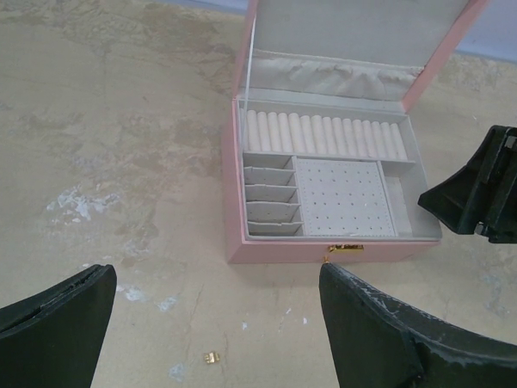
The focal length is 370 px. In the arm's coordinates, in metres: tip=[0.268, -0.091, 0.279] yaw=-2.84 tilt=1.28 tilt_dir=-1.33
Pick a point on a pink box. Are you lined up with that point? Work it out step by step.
Pink box: at (324, 178)
Going straight down, the gripper lands at: (174, 340)
Error right in the image ≈ 0.148 m
Error up in the image ≈ 0.167 m
Image right, in the arm's axes = (cos(yaw), sin(yaw)) = (cos(-2.84), sin(-2.84)) = (-0.955, -0.297)
Image up, in the arm's axes = (-sin(yaw), cos(yaw)) = (0.297, -0.955)
Move = error right × image right + error up × image up = 0.148 × (-0.955, -0.297) + 0.167 × (0.297, -0.955) = (-0.092, -0.203) m
Goal = tip + move = (0.268, -0.091) + (-0.092, -0.203) = (0.176, -0.294) m
Length of the move = √((-0.092)² + (-0.203)²) = 0.223 m
Lined up (within 0.02 m)? 0.223 ≥ 0.02, so no
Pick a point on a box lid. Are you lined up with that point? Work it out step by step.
Box lid: at (337, 47)
Going straight down, the gripper lands at: (174, 340)
Error right in the image ≈ 0.140 m
Error up in the image ≈ 0.278 m
Image right, in the arm's axes = (cos(yaw), sin(yaw)) = (cos(-2.84), sin(-2.84)) = (-0.955, -0.297)
Image up, in the arm's axes = (-sin(yaw), cos(yaw)) = (0.297, -0.955)
Move = error right × image right + error up × image up = 0.140 × (-0.955, -0.297) + 0.278 × (0.297, -0.955) = (-0.051, -0.307) m
Goal = tip + move = (0.268, -0.091) + (-0.051, -0.307) = (0.217, -0.398) m
Length of the move = √((-0.051)² + (-0.307)²) = 0.311 m
Lined up (within 0.02 m)? 0.311 ≥ 0.02, so no
